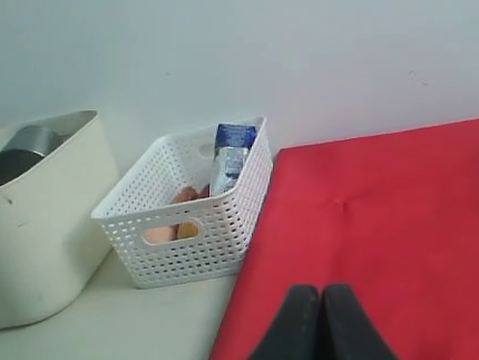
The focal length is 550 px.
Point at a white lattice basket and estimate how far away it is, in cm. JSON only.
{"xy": [176, 163], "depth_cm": 70.8}
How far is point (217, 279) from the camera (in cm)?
54.3
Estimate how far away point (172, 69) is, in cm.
67.0
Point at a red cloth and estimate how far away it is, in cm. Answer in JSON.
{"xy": [470, 260], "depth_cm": 45.7}
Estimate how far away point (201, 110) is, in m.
0.693
